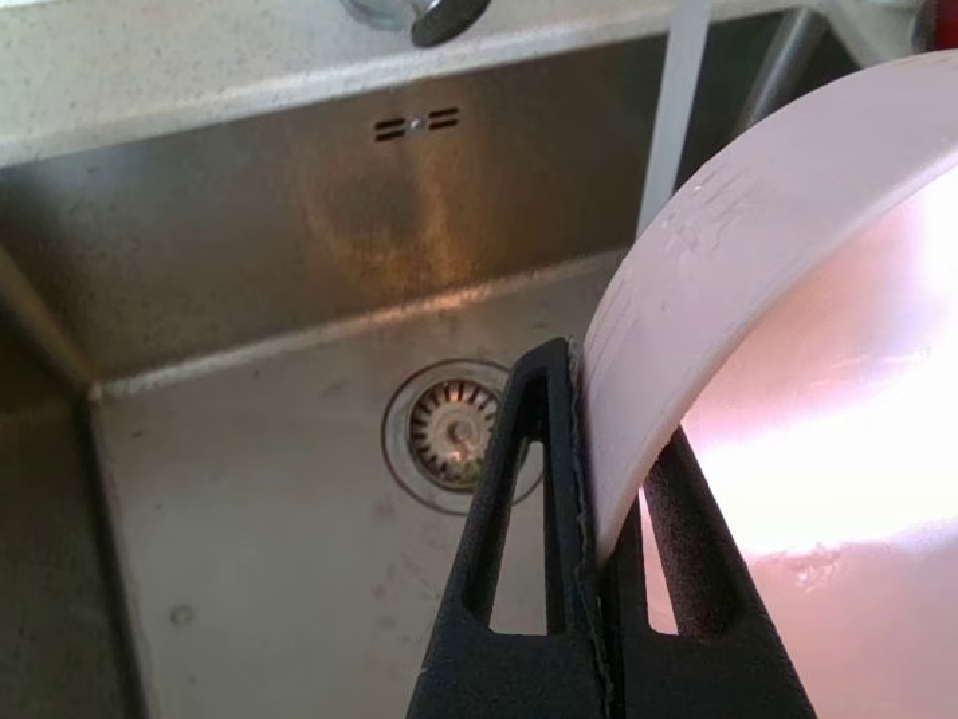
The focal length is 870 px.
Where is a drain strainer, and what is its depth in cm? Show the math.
Position in the image: (442, 411)
Opposite edges: (417, 498), (457, 361)
Size in pixels = sqrt((457 - 417)^2 + (498 - 361)^2) = 143 px
Physical size: about 9.7 cm
Distance from the camera = focal length * physical size / size in pixels = 870 * 9.7 / 143 = 59.0 cm
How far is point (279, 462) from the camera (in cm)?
56.8
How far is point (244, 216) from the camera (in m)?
0.474
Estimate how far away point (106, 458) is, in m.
0.549
